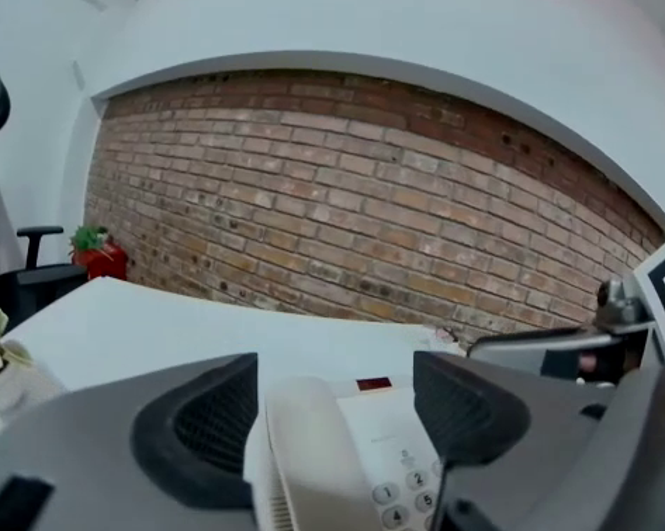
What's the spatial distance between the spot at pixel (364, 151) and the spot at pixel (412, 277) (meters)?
around 0.410 m
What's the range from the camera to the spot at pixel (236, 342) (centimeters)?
around 31.1 cm
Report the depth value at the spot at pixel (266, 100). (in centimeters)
around 61.3 cm
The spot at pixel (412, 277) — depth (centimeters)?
around 61.3 cm
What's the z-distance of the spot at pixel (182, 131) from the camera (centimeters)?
around 69.7 cm
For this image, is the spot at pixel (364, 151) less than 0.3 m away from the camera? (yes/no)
no
